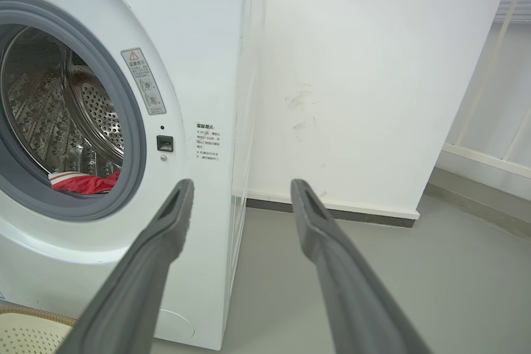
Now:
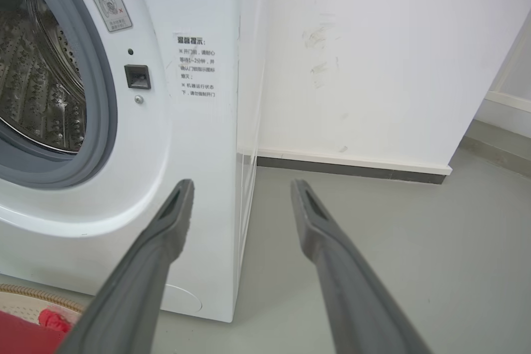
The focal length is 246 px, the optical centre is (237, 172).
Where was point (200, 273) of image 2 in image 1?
[195, 298]
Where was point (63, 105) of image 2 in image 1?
[80, 148]
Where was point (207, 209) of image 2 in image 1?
[207, 241]
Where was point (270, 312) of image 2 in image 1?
[255, 342]
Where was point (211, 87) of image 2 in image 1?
[216, 154]
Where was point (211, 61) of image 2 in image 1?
[217, 139]
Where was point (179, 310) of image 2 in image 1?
[172, 337]
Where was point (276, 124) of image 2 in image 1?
[264, 170]
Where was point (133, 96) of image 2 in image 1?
[159, 155]
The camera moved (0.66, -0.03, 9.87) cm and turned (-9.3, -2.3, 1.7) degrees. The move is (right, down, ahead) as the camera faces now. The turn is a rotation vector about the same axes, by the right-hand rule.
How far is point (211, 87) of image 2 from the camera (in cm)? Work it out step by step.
Same point in image 1: (216, 154)
Lens distortion: small
Without the rotation = (216, 154) rotated by (9.3, 2.3, -1.7) degrees = (224, 114)
Disparity in y = 114 - 87 = 27 px
Pixels from centre = 114 - 172 = -58 px
Depth = (focal length × move down - pixels from centre × move ahead) / disparity = (246 × (-0.03) - (-58) × 9.87) / 27 = (-7.38 - (-572.46)) / 27 = 565.08 / 27 = 20.9 cm
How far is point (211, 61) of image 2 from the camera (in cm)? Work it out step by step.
Same point in image 1: (217, 139)
Lens distortion: small
Without the rotation = (217, 139) rotated by (9.3, 2.3, -1.7) degrees = (225, 98)
Disparity in y = 98 - 61 = 37 px
Pixels from centre = 98 - 172 = -74 px
Depth = (focal length × move down - pixels from centre × move ahead) / disparity = (246 × (-0.03) - (-74) × 9.87) / 37 = (-7.38 - (-730.38)) / 37 = 723 / 37 = 19.5 cm
